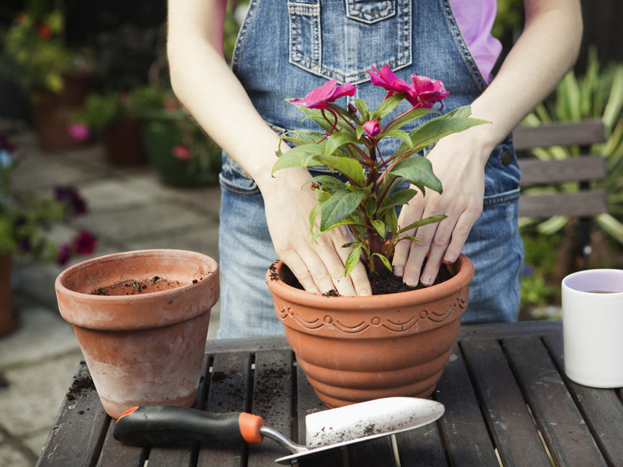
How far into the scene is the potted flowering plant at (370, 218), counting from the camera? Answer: 39.1 inches
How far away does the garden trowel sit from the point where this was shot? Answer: 37.6 inches
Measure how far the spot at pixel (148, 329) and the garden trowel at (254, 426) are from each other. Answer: 5.0 inches
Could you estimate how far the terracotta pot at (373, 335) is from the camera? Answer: 37.8 inches
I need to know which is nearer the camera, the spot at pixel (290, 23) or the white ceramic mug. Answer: The white ceramic mug
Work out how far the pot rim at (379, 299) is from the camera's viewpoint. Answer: 37.4 inches
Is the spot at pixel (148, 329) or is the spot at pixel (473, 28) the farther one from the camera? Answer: The spot at pixel (473, 28)
